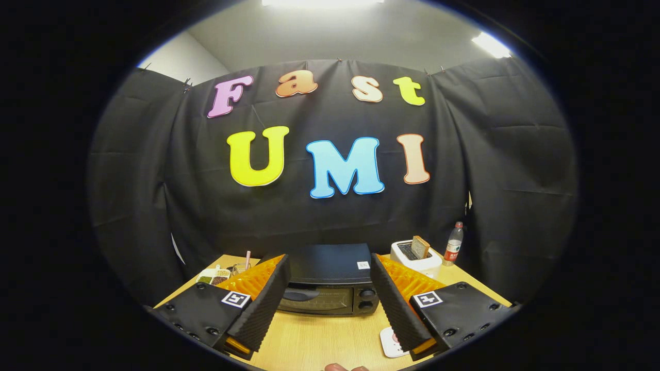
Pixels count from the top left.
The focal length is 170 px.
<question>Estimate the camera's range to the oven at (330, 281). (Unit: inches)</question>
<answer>12.2 in</answer>
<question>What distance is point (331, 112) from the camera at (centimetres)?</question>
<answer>75.1 cm</answer>
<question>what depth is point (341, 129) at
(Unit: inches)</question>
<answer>29.9 in</answer>
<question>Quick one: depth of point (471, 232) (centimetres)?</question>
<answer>72.2 cm</answer>
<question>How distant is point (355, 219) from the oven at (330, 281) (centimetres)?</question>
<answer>47.9 cm</answer>
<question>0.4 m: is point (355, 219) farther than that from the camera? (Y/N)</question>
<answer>Y</answer>
